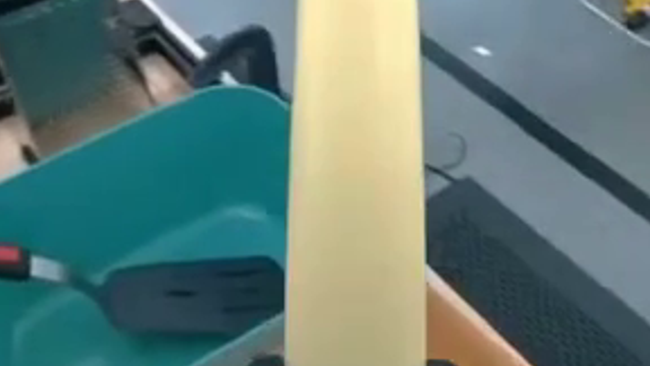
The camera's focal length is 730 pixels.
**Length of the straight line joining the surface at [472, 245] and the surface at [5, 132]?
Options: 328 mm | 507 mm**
507 mm

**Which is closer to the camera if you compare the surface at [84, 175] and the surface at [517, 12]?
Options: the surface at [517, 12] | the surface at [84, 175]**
the surface at [84, 175]

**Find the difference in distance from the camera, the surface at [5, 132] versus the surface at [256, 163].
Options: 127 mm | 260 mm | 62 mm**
127 mm

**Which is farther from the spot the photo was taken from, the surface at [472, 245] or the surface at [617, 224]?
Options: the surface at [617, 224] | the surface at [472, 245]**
the surface at [617, 224]

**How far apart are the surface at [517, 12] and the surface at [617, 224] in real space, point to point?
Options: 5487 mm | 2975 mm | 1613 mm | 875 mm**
875 mm

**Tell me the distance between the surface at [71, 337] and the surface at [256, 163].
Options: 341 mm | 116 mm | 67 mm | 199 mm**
199 mm

